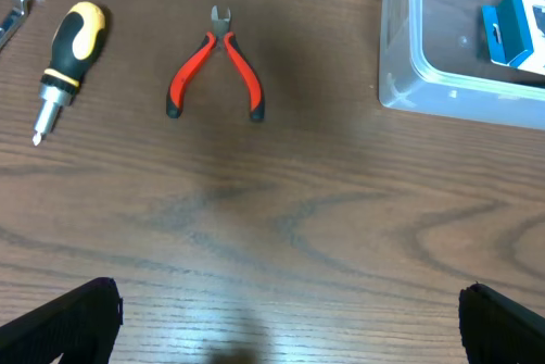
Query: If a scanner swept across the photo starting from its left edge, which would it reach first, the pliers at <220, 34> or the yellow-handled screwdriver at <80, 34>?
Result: The yellow-handled screwdriver
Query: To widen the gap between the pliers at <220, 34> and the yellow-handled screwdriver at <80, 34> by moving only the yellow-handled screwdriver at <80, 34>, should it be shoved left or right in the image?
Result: Left
